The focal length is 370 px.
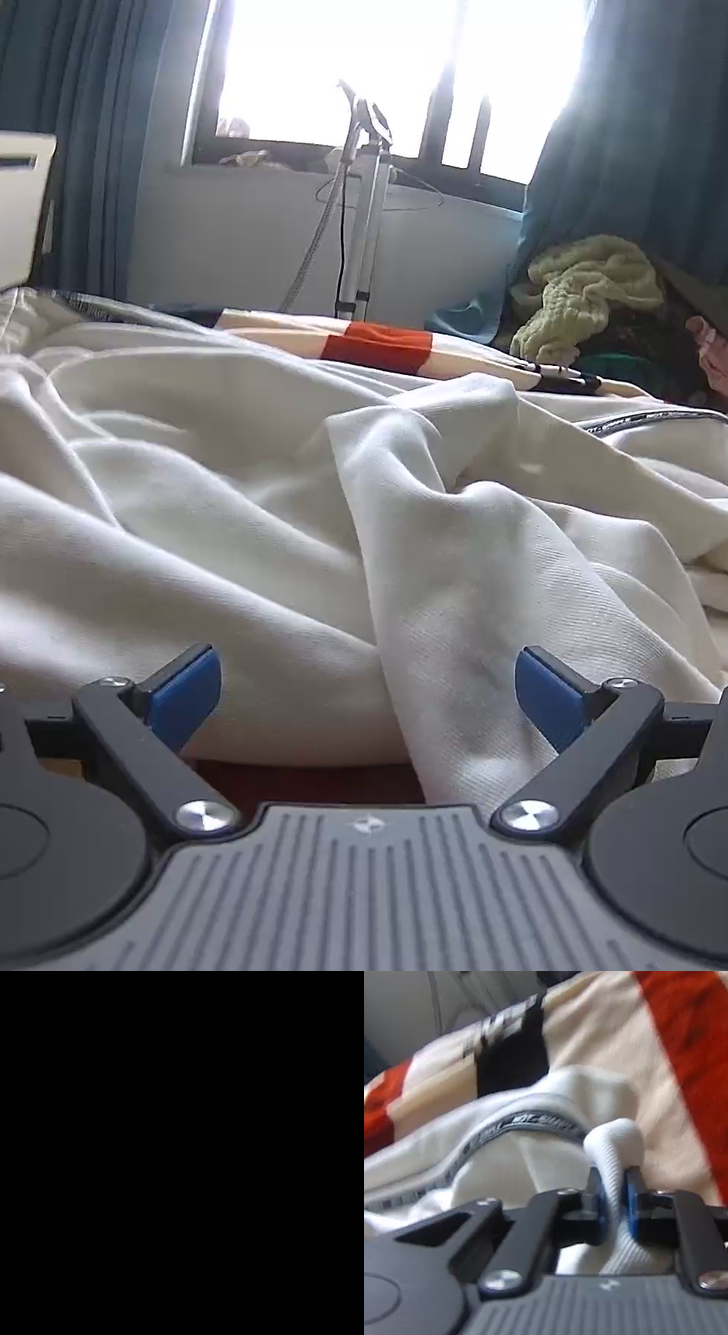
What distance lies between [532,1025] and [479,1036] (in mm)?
74

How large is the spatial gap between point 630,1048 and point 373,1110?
1.165 ft

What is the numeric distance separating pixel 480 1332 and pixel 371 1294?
0.02 meters

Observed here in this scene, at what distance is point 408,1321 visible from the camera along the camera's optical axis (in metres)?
0.05

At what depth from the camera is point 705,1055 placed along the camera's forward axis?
0.30 metres

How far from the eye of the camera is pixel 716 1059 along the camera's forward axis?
0.29 meters

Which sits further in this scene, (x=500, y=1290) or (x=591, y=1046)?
(x=591, y=1046)

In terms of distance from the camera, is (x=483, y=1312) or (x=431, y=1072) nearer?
(x=483, y=1312)

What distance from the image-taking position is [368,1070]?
1.71 metres

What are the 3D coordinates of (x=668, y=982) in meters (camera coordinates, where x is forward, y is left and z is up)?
(0.366, -0.135, 0.192)

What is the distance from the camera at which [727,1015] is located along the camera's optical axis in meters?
0.31

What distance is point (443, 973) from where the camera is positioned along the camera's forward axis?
1408mm

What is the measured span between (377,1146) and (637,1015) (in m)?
0.36

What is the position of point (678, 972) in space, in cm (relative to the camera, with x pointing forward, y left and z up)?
(36.5, -14.8, 20.5)

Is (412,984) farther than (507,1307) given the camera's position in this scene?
Yes

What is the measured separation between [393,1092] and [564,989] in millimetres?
266

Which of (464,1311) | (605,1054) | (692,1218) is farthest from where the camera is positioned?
(605,1054)

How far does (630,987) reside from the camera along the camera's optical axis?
38.8 cm

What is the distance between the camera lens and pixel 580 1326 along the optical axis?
53 millimetres

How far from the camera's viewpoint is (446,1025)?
5.348 ft

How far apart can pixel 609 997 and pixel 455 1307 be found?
15.97 inches

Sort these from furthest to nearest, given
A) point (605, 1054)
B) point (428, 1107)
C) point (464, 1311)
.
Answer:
point (428, 1107), point (605, 1054), point (464, 1311)

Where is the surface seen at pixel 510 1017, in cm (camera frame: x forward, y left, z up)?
(43.8, 4.8, 16.6)
